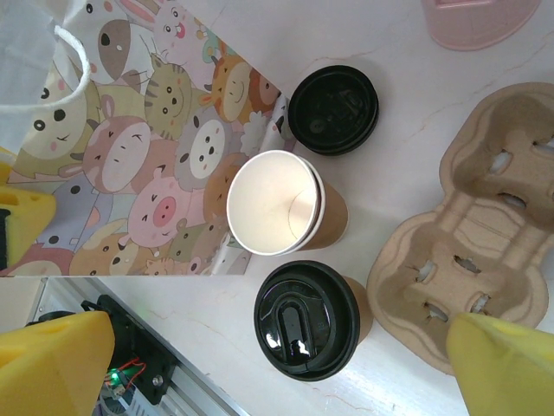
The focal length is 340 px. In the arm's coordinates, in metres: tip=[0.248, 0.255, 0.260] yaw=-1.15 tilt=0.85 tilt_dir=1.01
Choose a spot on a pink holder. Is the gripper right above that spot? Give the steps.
Pink holder: pixel (460, 25)
Spot straight below the gripper: (426, 298)
Gap right in the image ~ 0.050 m
Gap up in the image ~ 0.223 m
Image right, in the arm's axes = (cos(yaw), sin(yaw)) = (cos(-1.15), sin(-1.15)) = (0.408, -0.913)
Image up, in the arm's axes = (-sin(yaw), cos(yaw)) = (0.913, 0.408)
Move = gap right * image right + gap up * image up = 0.050 * (0.408, -0.913) + 0.223 * (0.913, 0.408) = (0.224, 0.045) m
New position = tip + move = (0.248, 0.255) + (0.224, 0.045) = (0.472, 0.300) m
Length of the move = sqrt(0.224**2 + 0.045**2) = 0.228 m
Lined up (within 0.02 m)? 0.228 >= 0.02, so no
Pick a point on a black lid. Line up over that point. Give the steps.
Black lid: pixel (306, 312)
Spot straight below the gripper: (426, 298)
Gap right in the image ~ -0.066 m
Gap up in the image ~ -0.009 m
Image right, in the arm's axes = (cos(yaw), sin(yaw)) = (cos(-1.15), sin(-1.15)) = (0.408, -0.913)
Image up, in the arm's axes = (-sin(yaw), cos(yaw)) = (0.913, 0.408)
Move = gap right * image right + gap up * image up = -0.066 * (0.408, -0.913) + (-0.009) * (0.913, 0.408) = (-0.035, 0.057) m
New position = tip + move = (0.248, 0.255) + (-0.035, 0.057) = (0.213, 0.312) m
Length of the move = sqrt((-0.035)**2 + 0.057**2) = 0.067 m
Lined up already (within 0.02 m)? 0.067 >= 0.02, so no
